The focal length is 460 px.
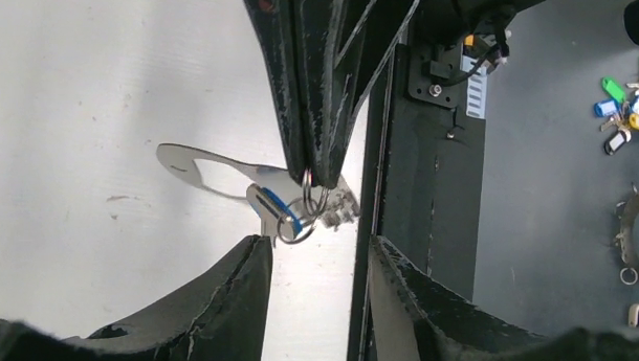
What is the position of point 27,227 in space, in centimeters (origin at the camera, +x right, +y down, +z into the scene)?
(-23.5, 3.8, 36.5)

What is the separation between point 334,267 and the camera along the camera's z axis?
46.1cm

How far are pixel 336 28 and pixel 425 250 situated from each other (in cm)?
41.7

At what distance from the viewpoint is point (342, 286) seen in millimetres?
463

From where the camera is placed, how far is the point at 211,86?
1.419ft

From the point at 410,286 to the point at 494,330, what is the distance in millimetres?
27

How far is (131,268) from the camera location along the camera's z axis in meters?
0.391

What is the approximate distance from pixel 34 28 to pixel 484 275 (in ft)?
1.705

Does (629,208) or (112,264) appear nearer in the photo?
(112,264)

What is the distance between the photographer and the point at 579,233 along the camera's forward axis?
601 millimetres

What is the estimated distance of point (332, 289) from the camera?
1.504ft

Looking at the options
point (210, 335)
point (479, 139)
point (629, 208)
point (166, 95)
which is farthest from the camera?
point (629, 208)

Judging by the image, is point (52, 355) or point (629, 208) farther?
point (629, 208)

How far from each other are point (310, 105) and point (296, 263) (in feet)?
1.092

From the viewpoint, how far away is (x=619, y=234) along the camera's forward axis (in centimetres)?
62.7

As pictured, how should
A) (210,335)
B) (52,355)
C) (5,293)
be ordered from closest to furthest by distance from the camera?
(52,355) → (210,335) → (5,293)

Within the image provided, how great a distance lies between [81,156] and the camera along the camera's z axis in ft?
1.264

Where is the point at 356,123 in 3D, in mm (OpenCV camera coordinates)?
(40, -60, 489)

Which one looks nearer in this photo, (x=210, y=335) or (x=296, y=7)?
(x=210, y=335)

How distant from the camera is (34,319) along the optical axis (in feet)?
1.182

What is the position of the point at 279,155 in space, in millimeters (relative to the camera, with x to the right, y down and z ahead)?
(-40, -24, 450)

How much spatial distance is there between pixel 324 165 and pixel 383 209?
36.4 cm

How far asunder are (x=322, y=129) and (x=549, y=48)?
0.594m
